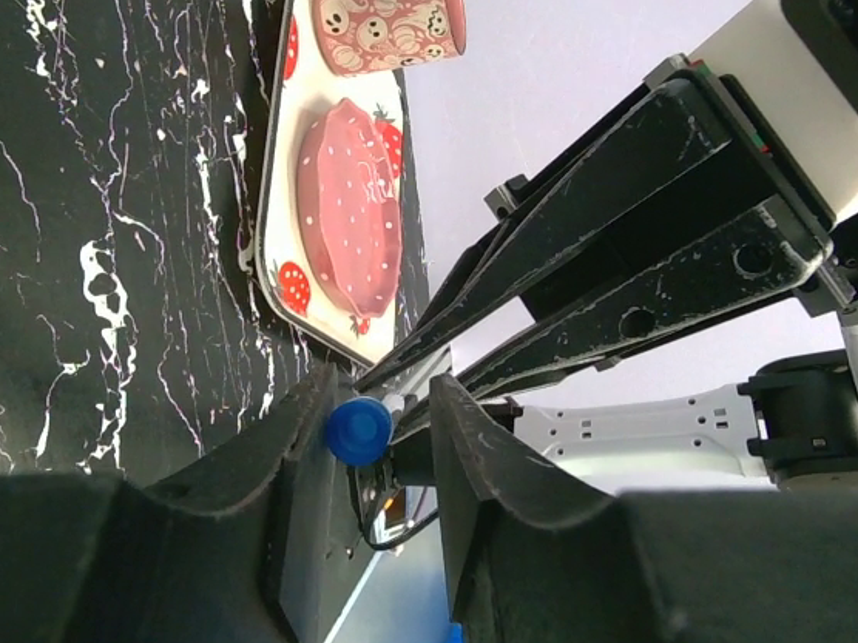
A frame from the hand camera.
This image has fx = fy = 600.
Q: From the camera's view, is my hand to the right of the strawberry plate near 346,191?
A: Yes
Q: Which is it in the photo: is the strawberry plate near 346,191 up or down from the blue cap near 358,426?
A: up
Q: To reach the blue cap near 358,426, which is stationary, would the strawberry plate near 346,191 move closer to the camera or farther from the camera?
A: closer
